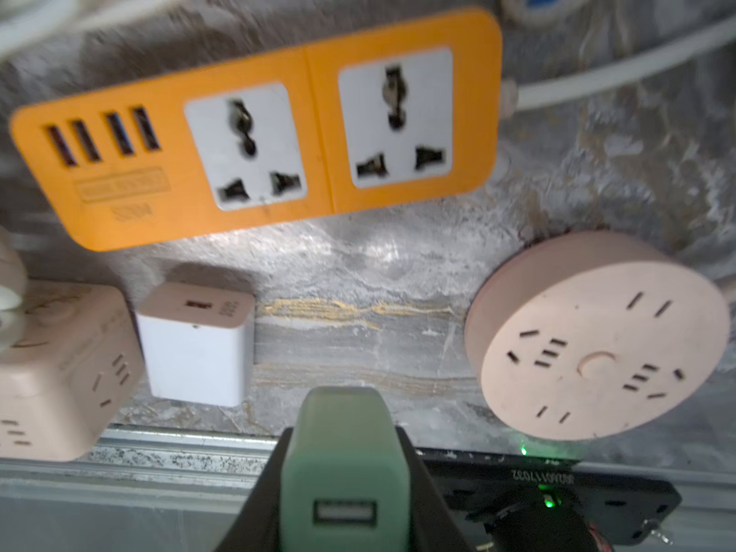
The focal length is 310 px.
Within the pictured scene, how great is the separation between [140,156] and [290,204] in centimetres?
5.4

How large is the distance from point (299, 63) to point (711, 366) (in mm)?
206

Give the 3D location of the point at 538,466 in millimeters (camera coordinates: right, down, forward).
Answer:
(120, 127, 230)

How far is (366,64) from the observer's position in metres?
0.10

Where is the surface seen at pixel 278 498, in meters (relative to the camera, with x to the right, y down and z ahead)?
(-0.020, 0.046, 0.068)

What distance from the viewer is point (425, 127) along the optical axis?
0.346ft

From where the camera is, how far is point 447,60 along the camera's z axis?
0.10 metres

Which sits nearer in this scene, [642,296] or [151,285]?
[642,296]

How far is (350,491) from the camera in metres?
0.06

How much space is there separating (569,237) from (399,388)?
0.12 metres

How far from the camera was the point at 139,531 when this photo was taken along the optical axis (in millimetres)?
259

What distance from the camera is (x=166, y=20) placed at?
11.0cm

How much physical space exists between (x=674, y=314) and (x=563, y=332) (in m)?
0.04

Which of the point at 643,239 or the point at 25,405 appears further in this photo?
the point at 643,239

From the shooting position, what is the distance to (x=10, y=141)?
0.12m

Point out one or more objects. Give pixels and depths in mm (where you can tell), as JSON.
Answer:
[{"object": "orange strip", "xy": [262, 129], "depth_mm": 102}, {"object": "pink round socket", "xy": [597, 343], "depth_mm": 143}, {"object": "white charger", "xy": [197, 353], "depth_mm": 144}, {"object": "green plug", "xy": [345, 474]}]

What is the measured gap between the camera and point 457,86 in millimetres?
101

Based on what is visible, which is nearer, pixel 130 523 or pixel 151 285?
pixel 151 285
